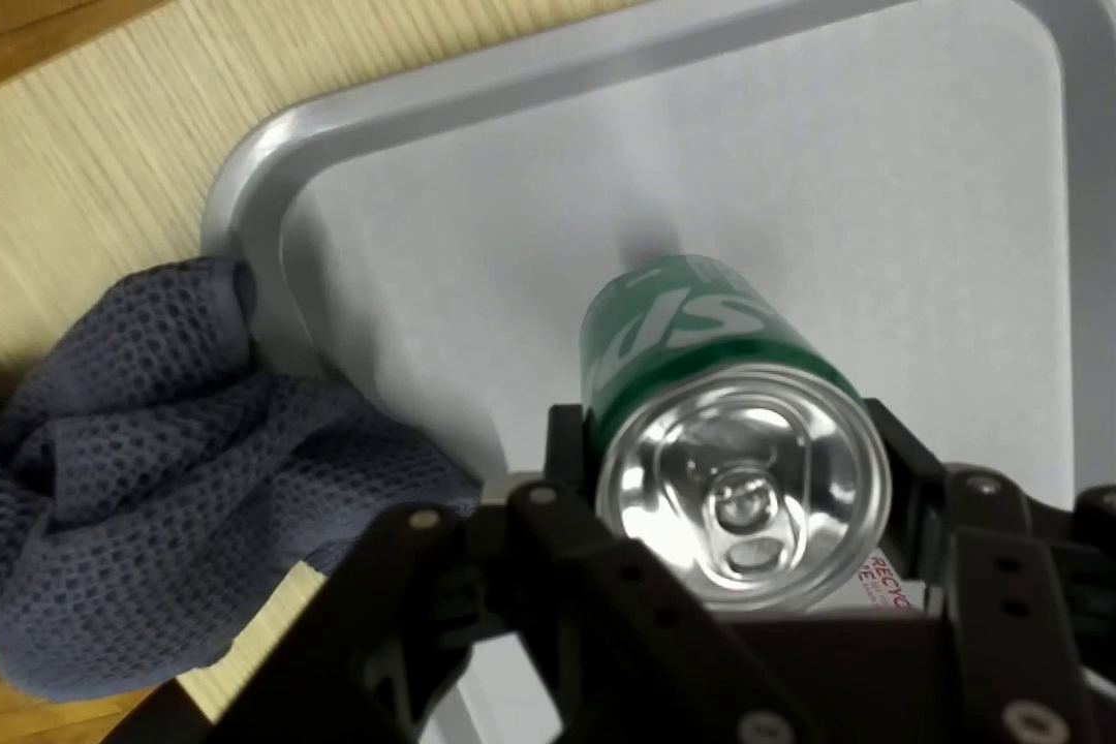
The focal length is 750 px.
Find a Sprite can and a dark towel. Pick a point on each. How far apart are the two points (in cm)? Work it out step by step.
Sprite can: pixel (733, 435), depth ~ 14.2 cm
Dark towel: pixel (168, 471), depth ~ 20.9 cm
Offset in the image plane ~ 14.3 cm
Depth offset = 20.9 - 14.2 = 6.7 cm
Distance = sqrt(offset in the image plane**2 + depth offset**2) = sqrt(14.3**2 + 6.7**2) = 15.8 cm
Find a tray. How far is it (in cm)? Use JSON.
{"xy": [894, 151], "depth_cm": 24.8}
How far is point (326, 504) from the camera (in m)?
0.250
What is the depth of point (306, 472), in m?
0.248
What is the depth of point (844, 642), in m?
0.090
